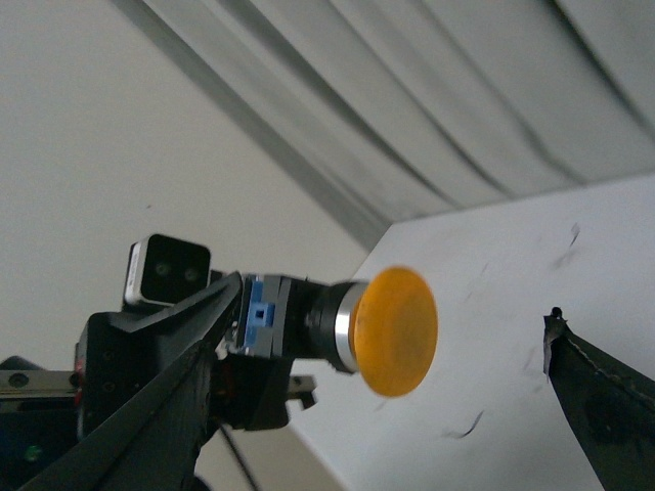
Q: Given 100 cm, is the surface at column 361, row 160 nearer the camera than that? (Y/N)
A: Y
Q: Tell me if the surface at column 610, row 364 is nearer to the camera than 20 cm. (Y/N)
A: Y
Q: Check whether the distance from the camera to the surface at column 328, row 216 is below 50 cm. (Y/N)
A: N
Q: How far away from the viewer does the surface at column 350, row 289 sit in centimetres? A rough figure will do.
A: ~13 cm
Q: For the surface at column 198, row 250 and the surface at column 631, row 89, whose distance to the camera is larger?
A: the surface at column 631, row 89
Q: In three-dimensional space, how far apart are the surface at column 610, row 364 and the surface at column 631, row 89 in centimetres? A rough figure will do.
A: ~41 cm
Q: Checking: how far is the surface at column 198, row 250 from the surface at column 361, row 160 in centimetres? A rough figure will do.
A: ~56 cm
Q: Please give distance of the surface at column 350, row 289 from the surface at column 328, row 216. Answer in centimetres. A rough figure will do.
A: ~79 cm
